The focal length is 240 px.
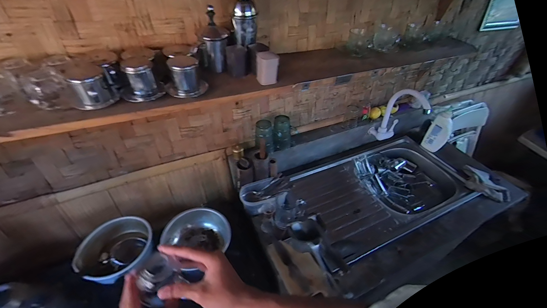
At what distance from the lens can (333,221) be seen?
83.9 cm

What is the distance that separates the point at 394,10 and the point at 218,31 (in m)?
0.734

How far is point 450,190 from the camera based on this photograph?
39.80 inches

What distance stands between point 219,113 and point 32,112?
1.509 ft

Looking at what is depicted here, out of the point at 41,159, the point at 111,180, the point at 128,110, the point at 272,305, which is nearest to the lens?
the point at 272,305

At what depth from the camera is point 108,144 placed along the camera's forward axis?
0.724m

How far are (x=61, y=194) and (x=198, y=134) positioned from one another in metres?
0.442

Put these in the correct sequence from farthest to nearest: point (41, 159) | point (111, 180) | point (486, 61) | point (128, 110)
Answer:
point (486, 61)
point (111, 180)
point (41, 159)
point (128, 110)

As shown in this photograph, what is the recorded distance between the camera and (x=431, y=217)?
89.5cm

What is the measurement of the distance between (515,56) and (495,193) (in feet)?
3.778

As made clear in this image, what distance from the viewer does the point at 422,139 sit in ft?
3.763

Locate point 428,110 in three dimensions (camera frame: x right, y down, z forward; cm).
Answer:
(54.0, -15.3, 82.4)

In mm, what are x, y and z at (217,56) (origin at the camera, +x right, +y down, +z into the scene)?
(-155, -273, 660)

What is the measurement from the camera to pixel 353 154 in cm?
113.5

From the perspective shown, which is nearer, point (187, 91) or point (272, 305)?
point (272, 305)

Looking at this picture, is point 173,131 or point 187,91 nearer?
point 187,91

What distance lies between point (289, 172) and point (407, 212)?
0.492 m

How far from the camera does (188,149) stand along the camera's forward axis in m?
0.852

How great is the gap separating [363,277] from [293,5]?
86.9cm

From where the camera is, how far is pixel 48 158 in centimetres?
67.3

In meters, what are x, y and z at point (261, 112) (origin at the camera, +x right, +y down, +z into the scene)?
(-0.046, -0.160, 0.908)

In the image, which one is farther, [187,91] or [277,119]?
[277,119]

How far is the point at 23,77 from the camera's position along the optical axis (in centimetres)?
50.4
